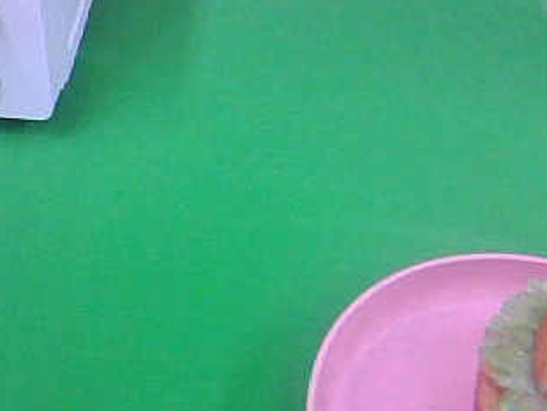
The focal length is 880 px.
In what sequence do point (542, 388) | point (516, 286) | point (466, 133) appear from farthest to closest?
point (466, 133) > point (516, 286) > point (542, 388)

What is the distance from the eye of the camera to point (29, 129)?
53.6cm

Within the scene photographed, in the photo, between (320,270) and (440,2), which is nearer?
(320,270)

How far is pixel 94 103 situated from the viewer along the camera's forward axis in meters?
0.559

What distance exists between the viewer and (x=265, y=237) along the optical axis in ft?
1.620

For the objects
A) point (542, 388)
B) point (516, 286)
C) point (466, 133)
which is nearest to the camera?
point (542, 388)

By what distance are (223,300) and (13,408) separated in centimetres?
12.1

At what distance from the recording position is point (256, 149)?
0.544m

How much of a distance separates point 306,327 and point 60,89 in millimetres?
210

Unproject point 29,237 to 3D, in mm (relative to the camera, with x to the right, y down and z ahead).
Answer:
(-135, 17, 475)

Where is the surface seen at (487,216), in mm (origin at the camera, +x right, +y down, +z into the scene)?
(120, 6, 522)

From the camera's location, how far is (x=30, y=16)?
1.524 feet

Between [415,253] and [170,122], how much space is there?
0.561 feet

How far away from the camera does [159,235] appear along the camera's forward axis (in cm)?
48.6

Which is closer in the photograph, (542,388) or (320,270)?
(542,388)

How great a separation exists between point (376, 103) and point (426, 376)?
21.3cm

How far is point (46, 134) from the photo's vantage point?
534 millimetres

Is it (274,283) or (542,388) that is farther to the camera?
(274,283)

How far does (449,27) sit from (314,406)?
34.9cm

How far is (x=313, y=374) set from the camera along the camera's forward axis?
405mm

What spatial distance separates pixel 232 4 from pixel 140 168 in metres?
0.184

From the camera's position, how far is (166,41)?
612 millimetres

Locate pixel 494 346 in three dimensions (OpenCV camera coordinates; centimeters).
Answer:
(9.5, 6.1, 39.6)
